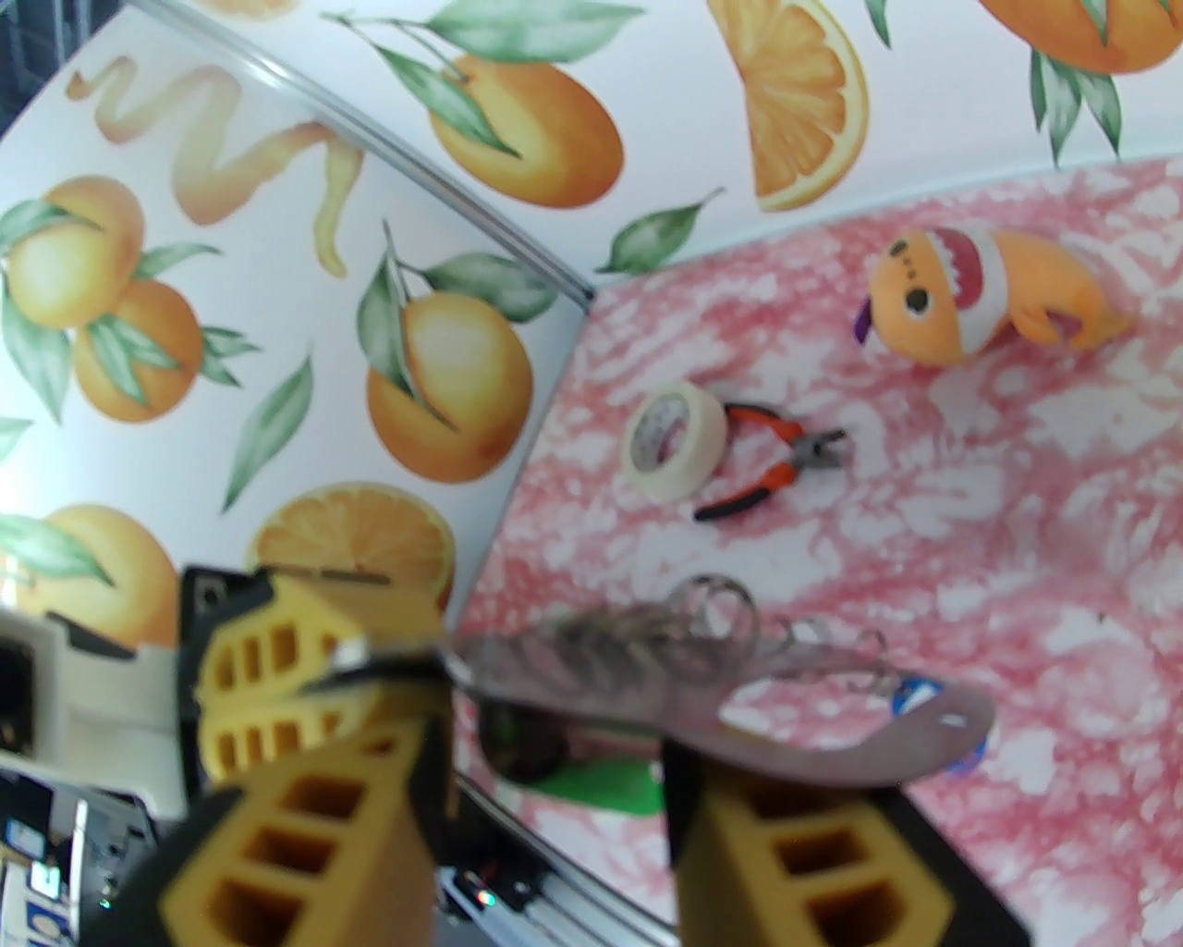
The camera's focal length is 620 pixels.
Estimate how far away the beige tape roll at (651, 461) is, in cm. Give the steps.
Actual span ≈ 11.4 cm
Edges: (640, 492), (707, 392)
Apparent span = sqrt((707 - 640)^2 + (492 - 392)^2) = 120 px
Distance from the camera = focal length * actual span / apparent span = 620 * 11.4 / 120 = 58.9 cm
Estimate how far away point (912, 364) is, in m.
0.450
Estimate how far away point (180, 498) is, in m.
0.664
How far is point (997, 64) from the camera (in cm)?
33.7
